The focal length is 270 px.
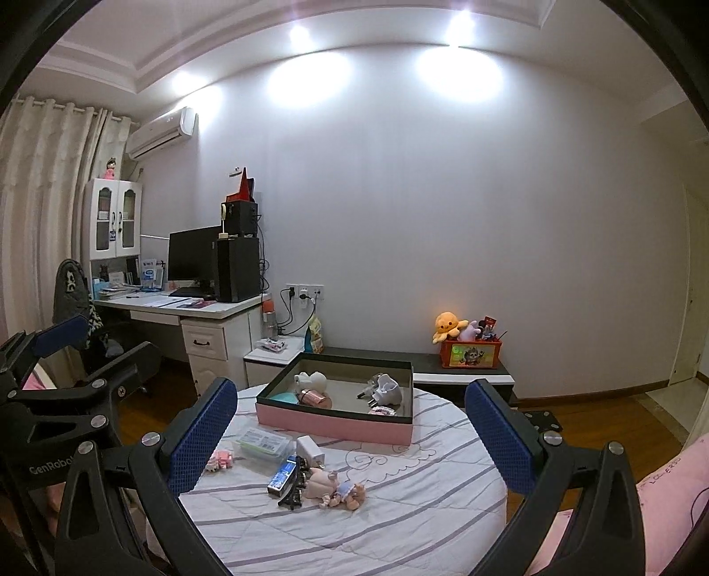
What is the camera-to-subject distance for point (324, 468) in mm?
343

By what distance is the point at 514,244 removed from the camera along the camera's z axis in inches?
53.43

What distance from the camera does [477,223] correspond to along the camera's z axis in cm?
138.4

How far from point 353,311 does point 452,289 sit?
23.22 inches

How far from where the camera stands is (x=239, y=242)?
1.409 metres

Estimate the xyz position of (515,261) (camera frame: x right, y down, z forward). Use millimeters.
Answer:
(971, -249, 1375)

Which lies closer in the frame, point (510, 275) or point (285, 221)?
point (510, 275)

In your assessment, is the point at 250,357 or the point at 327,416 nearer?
the point at 327,416

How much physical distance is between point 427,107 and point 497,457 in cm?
181.2

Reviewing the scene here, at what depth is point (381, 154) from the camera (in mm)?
1421

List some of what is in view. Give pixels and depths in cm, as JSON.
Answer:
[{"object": "round striped-cloth bench", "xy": [399, 510], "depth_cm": 26.7}, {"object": "shallow pink-sided tray", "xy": [333, 428], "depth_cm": 42.1}]

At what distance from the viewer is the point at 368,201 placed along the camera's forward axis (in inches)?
58.54

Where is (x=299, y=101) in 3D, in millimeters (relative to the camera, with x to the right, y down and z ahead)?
(-330, -1358, 1445)

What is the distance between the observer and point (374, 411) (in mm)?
463

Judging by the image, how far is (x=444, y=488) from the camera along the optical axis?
0.973 ft

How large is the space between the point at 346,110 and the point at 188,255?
4.622 ft

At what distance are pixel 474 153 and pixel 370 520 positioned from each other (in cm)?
171.1

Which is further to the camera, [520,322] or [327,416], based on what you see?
[520,322]
